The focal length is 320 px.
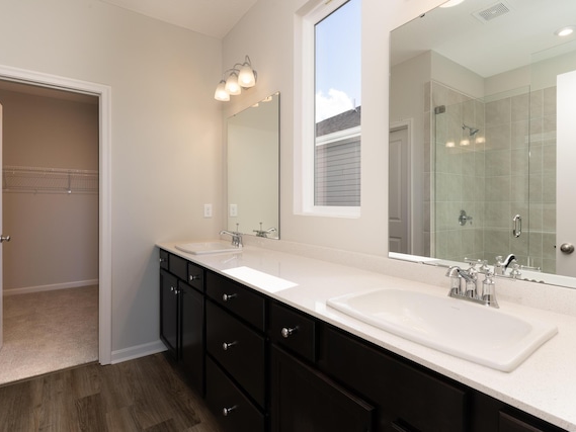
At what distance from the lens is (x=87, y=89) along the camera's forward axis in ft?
7.69

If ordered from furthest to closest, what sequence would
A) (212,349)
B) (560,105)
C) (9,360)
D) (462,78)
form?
(9,360), (212,349), (462,78), (560,105)

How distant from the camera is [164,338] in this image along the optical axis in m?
2.47

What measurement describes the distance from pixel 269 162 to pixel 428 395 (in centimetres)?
187

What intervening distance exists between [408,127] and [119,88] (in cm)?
214

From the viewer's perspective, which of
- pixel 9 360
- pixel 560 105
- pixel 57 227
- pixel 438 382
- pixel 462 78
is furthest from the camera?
pixel 57 227

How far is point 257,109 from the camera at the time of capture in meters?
2.42

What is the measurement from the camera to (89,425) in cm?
173

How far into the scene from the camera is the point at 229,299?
147cm

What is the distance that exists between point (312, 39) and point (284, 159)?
2.54 feet

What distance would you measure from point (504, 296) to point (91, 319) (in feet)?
11.7

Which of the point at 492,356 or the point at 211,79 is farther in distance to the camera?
the point at 211,79

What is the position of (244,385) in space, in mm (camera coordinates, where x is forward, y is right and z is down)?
(1375, -183, 721)

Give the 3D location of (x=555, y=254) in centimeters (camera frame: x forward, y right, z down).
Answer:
(100, 85, 12)

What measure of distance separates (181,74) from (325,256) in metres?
1.99

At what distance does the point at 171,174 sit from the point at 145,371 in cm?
148

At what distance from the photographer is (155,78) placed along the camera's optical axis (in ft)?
8.50

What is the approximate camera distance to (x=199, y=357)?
181cm

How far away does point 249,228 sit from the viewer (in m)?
2.55

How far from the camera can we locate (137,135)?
2519 millimetres

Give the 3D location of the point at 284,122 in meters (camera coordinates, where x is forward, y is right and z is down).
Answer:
(2.14, -0.02, -0.62)

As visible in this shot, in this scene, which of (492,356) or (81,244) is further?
(81,244)

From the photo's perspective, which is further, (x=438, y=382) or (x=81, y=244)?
(x=81, y=244)
